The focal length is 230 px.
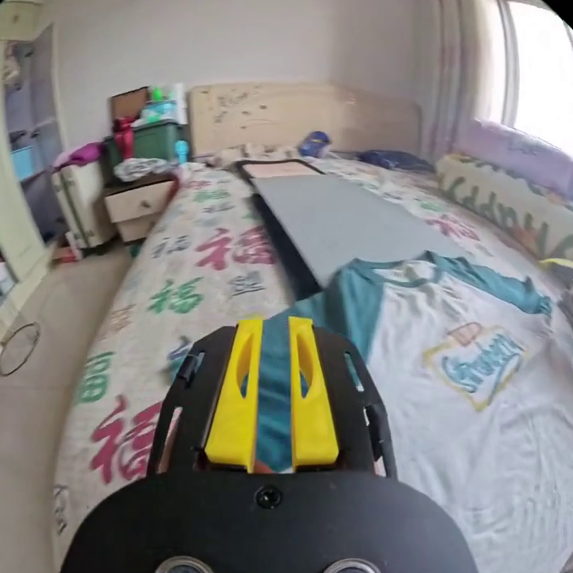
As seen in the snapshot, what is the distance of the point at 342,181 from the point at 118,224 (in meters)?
1.751

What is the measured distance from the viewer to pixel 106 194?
4.737 feet

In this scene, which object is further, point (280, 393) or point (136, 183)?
point (136, 183)

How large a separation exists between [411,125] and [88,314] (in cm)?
362.6

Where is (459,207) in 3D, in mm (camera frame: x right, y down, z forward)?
(1094, -529, 1211)

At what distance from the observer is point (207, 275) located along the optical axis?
0.557 meters

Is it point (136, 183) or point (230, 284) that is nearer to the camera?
point (230, 284)

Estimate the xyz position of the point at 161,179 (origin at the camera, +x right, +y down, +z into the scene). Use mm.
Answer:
(-940, -851, 1544)

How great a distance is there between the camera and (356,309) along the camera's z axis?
427mm

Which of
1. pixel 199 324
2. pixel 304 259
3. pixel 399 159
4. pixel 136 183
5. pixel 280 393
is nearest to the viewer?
pixel 280 393

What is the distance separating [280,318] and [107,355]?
1.153 ft

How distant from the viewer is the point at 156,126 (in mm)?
1498

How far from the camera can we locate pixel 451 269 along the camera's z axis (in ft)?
1.848

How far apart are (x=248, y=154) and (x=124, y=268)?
55.92 inches

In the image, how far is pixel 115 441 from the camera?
0.761 ft

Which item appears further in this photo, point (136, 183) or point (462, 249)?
point (136, 183)

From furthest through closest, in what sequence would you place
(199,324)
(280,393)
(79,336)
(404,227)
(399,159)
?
(399,159) → (79,336) → (404,227) → (199,324) → (280,393)

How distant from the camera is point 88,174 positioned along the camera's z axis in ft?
4.869

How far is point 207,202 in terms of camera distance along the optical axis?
3.463 ft

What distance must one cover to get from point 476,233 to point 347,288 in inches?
35.36

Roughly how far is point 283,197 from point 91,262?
2.034m

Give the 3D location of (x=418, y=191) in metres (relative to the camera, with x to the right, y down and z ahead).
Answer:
(0.878, -0.653, 1.357)

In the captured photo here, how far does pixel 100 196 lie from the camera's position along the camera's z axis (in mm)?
1664
